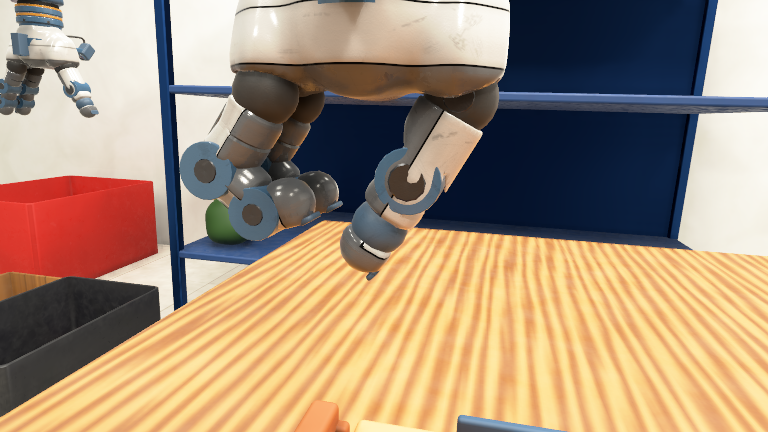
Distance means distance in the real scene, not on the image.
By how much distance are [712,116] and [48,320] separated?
3.548m

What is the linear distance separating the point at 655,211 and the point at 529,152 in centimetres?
80.6

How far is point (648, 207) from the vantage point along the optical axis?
2756 millimetres

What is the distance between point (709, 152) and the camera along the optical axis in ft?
8.894

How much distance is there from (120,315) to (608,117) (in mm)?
2666

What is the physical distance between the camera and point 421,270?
2.569ft

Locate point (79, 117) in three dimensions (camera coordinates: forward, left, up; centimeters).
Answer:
(356.9, 232.9, 75.3)

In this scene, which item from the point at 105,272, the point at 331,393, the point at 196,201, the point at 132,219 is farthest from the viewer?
the point at 196,201

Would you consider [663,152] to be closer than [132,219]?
Yes

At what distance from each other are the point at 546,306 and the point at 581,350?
0.125m

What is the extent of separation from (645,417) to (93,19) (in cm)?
410.4

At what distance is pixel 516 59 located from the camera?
2.749 m

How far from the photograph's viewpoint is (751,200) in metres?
2.714

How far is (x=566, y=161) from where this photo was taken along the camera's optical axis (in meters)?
2.802

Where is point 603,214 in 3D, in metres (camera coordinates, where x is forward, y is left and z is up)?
(2.817, -1.325, 0.009)

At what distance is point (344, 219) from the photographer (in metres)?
2.953

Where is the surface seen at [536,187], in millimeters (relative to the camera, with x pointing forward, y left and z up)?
(2868, -938, 175)

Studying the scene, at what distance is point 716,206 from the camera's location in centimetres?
275.9

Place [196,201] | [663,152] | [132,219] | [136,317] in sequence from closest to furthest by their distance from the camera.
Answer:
[136,317]
[663,152]
[132,219]
[196,201]

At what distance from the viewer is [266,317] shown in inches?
22.99

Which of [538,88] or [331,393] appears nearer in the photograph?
[331,393]

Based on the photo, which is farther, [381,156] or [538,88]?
[381,156]

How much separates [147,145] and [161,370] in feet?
11.398
